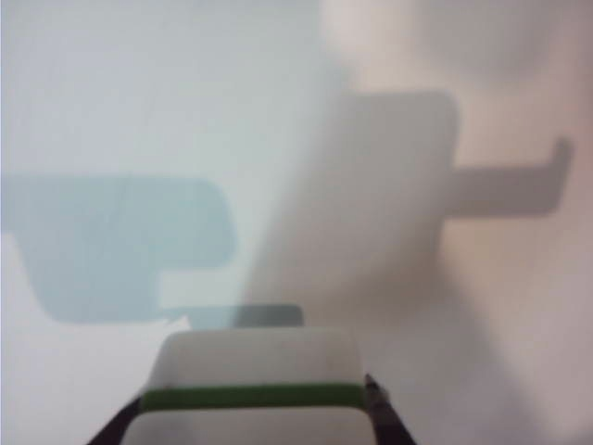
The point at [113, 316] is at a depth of 13.2 cm.
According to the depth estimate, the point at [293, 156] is 11.3 cm from the camera.
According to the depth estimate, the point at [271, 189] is 11.7 cm from the camera.
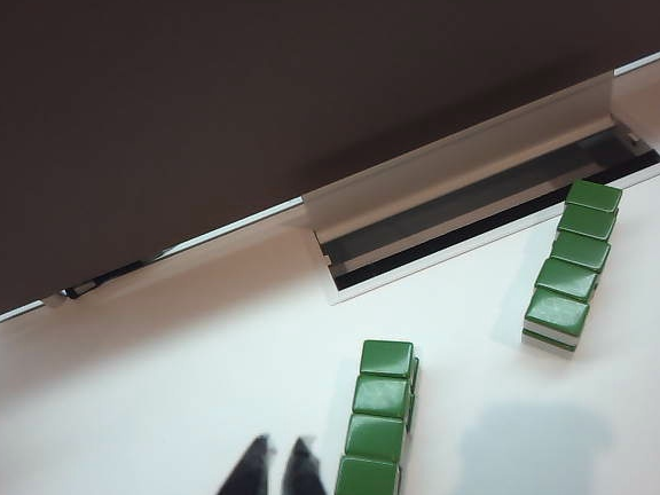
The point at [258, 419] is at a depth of 48.0 cm.
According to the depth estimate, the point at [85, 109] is 43.0 cm from the camera.
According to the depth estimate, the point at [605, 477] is 39.1 cm from the camera.
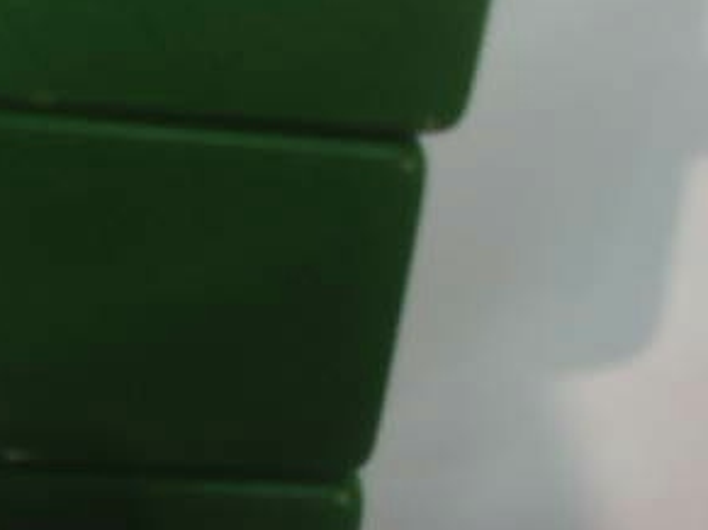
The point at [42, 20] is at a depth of 8.0 cm.
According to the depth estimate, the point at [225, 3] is 8.2 cm from the camera.
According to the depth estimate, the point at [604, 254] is 15.1 cm from the camera.
